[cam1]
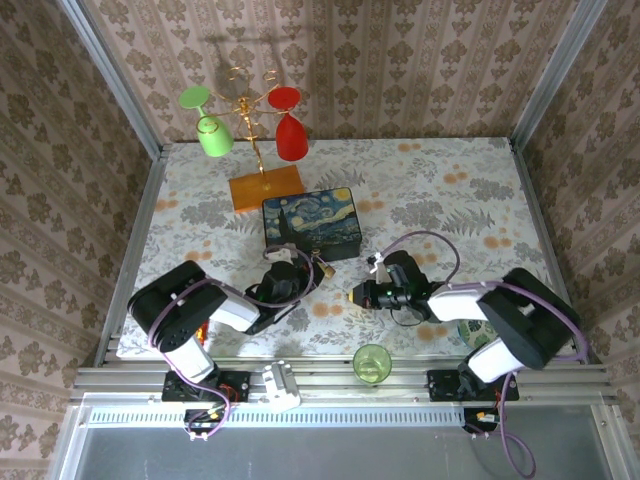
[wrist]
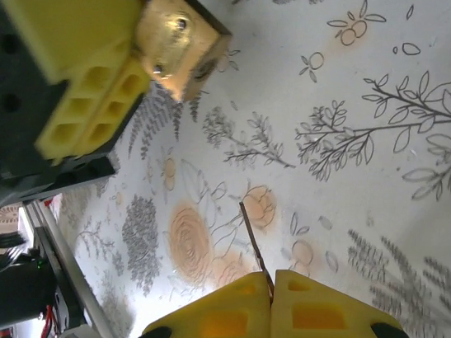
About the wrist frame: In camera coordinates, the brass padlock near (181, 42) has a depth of 10.4 centimeters.
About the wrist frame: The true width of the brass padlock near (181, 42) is 2.9 centimeters.
